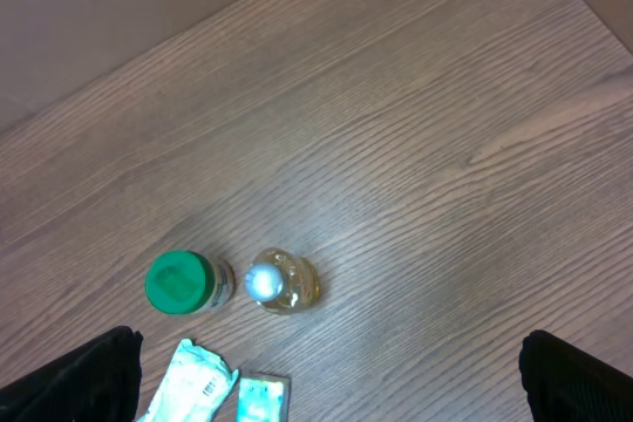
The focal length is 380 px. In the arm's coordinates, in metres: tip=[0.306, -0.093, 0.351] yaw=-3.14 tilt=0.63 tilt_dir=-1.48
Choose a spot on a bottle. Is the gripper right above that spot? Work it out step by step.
Bottle: pixel (188, 280)
Spot straight below the gripper: (360, 299)
Error right in the picture: about -0.174 m
Error up in the picture: about 0.019 m
Picture right, in the arm's axes = (cos(yaw), sin(yaw)) = (cos(-3.14), sin(-3.14)) = (-1.000, -0.002)
Picture up, in the arm's axes = (-sin(yaw), cos(yaw)) = (0.002, -1.000)
Move = error right * picture right + error up * picture up = -0.174 * (-1.000, -0.002) + 0.019 * (0.002, -1.000) = (0.174, -0.019) m
Goal = tip + move = (0.306, -0.093) + (0.174, -0.019) = (0.480, -0.112) m
Distance to move = sqrt(0.174^2 + (-0.019)^2) = 0.175 m
Lined up (within 0.02 m)? 0.175 >= 0.02, so no
